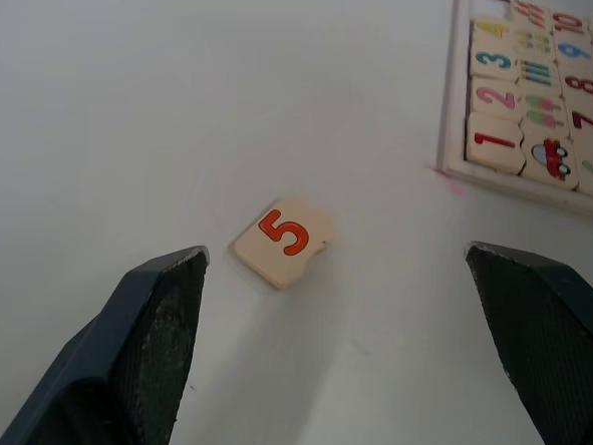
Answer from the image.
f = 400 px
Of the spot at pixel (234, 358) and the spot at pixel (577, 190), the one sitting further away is the spot at pixel (577, 190).
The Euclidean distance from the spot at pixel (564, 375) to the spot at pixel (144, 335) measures 7cm.
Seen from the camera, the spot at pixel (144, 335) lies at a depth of 6cm.
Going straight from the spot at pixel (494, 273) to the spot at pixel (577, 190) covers 14cm.
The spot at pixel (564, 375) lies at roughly 7cm from the camera.
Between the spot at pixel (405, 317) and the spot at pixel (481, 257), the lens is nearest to the spot at pixel (481, 257).
